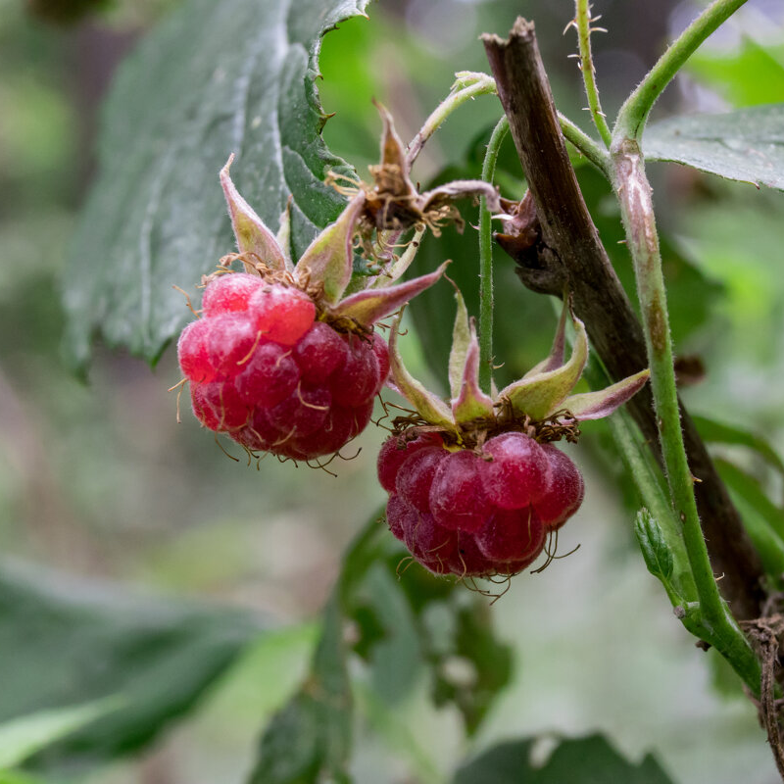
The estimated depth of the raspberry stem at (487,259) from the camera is 0.091 m.
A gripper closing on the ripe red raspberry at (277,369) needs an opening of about 0.015 m.
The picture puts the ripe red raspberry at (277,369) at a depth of 0.089 m.
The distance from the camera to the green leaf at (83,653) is 0.191 m.
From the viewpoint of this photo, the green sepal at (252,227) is 0.098 m away.
